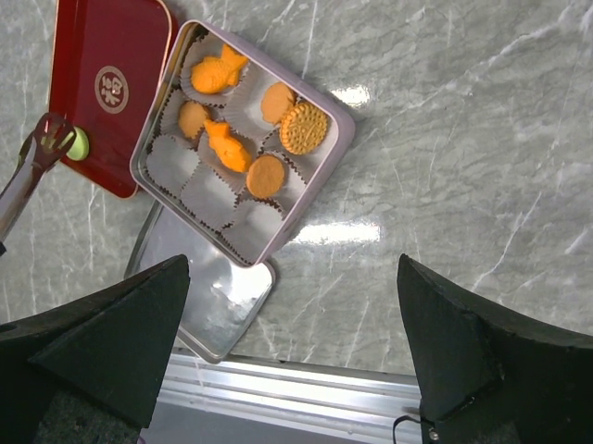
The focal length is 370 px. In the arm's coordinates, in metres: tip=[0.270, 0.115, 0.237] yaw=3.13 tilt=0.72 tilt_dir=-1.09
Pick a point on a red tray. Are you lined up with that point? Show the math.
Red tray: at (112, 43)
Where the gripper would land if lowered vertically: (391, 184)
Error right in the image ≈ -0.335 m
Error up in the image ≈ 0.152 m
Image right, in the arm's axes = (cos(yaw), sin(yaw)) = (cos(3.13), sin(3.13)) = (-1.000, 0.012)
Image up, in the arm's axes = (-sin(yaw), cos(yaw)) = (-0.012, -1.000)
Move = error right × image right + error up × image up = -0.335 × (-1.000, 0.012) + 0.152 × (-0.012, -1.000) = (0.333, -0.156) m
New position = tip + move = (0.270, 0.115) + (0.333, -0.156) = (0.603, -0.041) m
Length of the move = √(0.333² + (-0.156)²) = 0.368 m
Lined up (within 0.02 m)? 0.368 ≥ 0.02, so no
